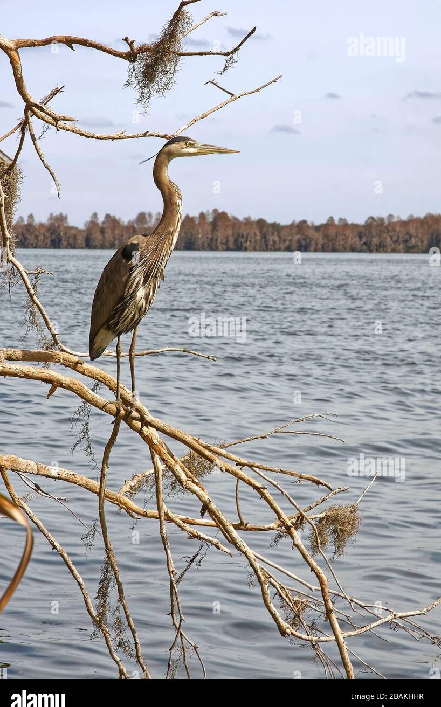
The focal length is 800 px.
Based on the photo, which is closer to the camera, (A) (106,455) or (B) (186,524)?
(A) (106,455)

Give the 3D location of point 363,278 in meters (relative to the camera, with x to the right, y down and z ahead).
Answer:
(11.29, -5.96, 63.29)

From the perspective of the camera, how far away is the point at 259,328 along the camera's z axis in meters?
28.4

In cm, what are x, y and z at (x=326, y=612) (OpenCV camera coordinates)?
(46, 112, 347)

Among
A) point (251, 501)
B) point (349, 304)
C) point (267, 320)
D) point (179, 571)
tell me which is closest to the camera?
point (179, 571)

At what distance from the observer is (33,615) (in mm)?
6195

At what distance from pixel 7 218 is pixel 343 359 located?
56.2 ft

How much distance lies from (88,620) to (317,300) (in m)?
36.2

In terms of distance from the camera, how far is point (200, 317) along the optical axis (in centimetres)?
2961

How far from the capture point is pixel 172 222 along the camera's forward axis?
4198 mm

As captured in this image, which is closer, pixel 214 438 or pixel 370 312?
pixel 214 438

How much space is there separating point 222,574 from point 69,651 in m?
1.86

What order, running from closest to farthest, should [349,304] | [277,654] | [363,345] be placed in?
1. [277,654]
2. [363,345]
3. [349,304]

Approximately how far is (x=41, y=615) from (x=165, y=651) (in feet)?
3.62

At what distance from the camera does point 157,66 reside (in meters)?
3.70

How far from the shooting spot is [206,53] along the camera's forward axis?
12.2ft

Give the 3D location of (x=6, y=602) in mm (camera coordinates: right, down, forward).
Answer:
(-342, 398, 1276)

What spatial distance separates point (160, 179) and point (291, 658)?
147 inches

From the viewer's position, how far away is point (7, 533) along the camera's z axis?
25.7 ft

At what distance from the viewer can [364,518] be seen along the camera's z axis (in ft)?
29.1

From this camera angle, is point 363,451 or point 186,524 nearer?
point 186,524

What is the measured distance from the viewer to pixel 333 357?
70.9ft

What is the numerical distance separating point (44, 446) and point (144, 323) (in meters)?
18.9
